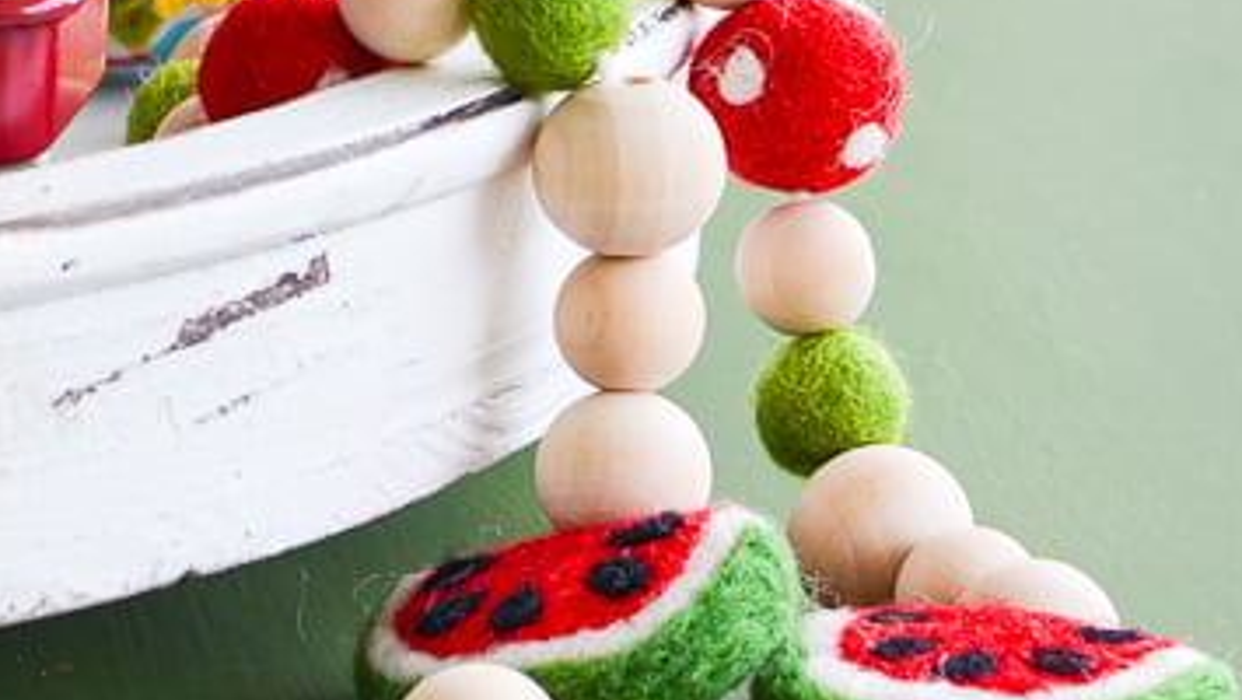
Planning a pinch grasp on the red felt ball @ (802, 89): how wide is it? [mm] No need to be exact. Somewhere near 27mm.
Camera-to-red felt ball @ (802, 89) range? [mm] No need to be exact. About 664mm from the camera.
